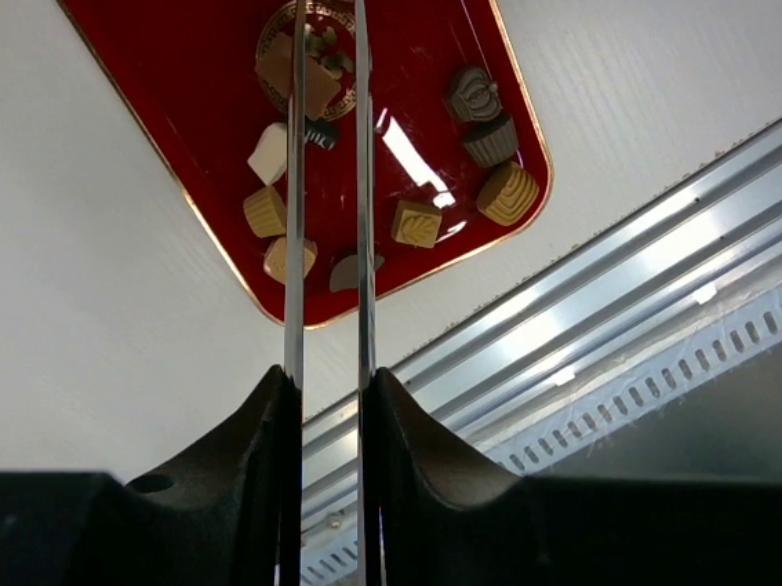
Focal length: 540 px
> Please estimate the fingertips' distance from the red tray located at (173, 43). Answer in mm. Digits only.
195
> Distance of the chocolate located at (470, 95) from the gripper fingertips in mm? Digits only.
170
